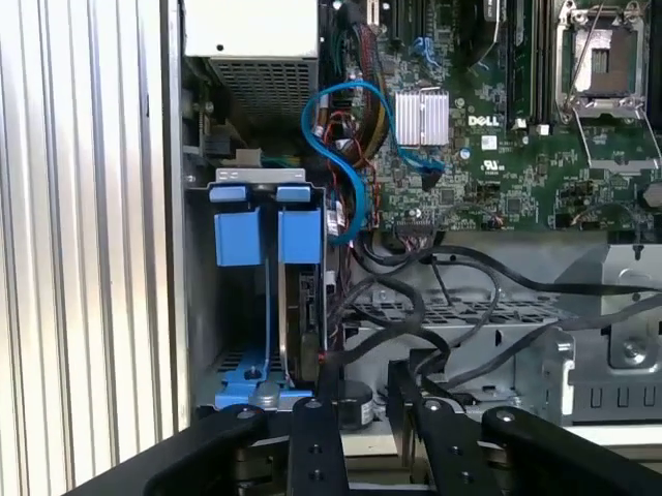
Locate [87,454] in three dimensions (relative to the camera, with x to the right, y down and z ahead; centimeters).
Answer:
(-20.8, 17.2, 34.6)

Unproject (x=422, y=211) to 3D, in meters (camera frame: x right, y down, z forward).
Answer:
(0.078, -0.036, 0.347)

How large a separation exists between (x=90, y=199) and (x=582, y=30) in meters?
0.442

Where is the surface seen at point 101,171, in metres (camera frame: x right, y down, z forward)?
(-0.193, -0.070, 0.343)

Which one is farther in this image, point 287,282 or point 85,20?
point 85,20

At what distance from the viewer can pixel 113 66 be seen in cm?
34.1

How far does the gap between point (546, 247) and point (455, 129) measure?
0.137 meters

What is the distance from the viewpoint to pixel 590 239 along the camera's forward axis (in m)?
0.370

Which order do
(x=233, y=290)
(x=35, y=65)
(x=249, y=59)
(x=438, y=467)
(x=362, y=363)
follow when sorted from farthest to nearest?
(x=35, y=65) > (x=233, y=290) > (x=362, y=363) > (x=249, y=59) > (x=438, y=467)

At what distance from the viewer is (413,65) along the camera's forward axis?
338 millimetres

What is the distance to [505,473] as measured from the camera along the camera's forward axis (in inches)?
3.75

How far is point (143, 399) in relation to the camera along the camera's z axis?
350mm

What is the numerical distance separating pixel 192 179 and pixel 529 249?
0.983 ft

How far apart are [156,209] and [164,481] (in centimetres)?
30.4

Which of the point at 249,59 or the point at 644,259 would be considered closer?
the point at 249,59

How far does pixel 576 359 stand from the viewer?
0.278 metres

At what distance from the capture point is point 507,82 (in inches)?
13.51

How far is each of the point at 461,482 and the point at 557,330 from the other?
0.594 feet

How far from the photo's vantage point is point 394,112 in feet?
1.102

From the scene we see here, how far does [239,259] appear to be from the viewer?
20.3 centimetres

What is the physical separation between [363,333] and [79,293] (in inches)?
9.74

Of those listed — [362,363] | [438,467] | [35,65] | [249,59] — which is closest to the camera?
[438,467]

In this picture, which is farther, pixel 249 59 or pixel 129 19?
pixel 129 19
